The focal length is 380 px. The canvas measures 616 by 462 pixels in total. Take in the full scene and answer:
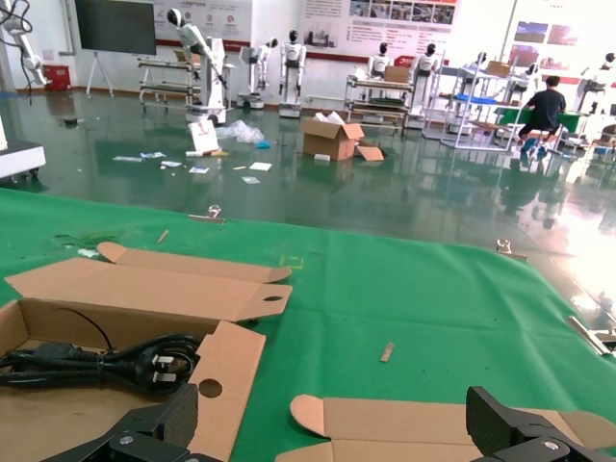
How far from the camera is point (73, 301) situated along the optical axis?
0.396 metres

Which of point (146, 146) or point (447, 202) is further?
point (146, 146)

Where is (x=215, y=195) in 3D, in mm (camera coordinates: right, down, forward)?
(-783, -311, 3114)

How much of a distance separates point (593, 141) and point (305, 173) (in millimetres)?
3969

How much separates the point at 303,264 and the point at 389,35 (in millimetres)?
5628

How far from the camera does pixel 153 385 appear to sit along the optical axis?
347mm

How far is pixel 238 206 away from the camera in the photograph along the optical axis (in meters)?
2.985

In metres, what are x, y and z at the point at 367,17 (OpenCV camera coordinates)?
(0.809, -3.057, 5.299)

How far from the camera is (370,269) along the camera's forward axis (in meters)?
0.630

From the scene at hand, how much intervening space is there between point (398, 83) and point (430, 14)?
3.324 feet

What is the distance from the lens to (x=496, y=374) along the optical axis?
426 millimetres

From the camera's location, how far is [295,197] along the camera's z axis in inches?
128.33

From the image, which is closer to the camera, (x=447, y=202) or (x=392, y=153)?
(x=447, y=202)

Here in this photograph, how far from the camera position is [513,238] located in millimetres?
2957

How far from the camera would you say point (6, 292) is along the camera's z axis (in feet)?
1.587

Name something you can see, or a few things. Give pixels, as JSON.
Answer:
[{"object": "cord", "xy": [106, 361]}]

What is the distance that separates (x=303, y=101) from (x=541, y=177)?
135.45 inches

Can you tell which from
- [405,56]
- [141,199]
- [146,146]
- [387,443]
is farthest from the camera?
[405,56]
